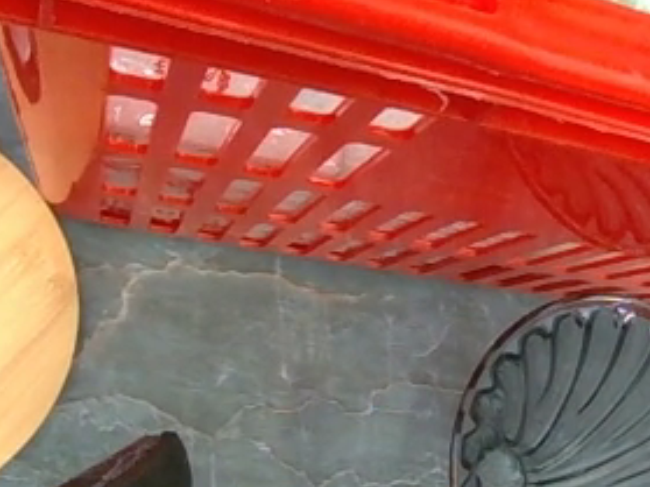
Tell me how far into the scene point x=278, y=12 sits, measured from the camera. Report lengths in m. 0.12 metres
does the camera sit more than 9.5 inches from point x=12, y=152 yes
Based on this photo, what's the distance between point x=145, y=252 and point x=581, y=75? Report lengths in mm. 243 millimetres
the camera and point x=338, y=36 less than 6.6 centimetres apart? no
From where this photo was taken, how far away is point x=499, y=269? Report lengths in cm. 32 centimetres
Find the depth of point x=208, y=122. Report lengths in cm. 20 centimetres
